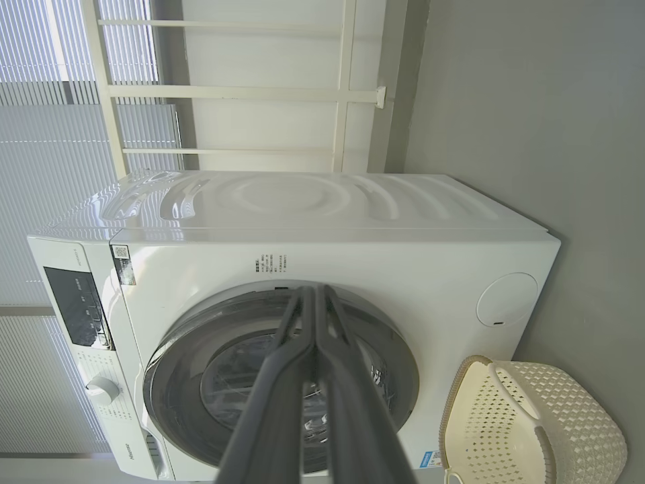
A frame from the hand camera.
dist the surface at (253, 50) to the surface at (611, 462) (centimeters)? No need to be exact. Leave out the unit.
122
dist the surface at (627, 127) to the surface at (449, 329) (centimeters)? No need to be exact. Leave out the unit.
32
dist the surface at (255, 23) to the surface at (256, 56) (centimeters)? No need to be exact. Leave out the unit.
9
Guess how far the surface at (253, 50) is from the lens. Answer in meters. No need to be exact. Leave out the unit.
1.04
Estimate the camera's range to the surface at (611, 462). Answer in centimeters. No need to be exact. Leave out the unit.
37
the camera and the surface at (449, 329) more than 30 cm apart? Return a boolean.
true
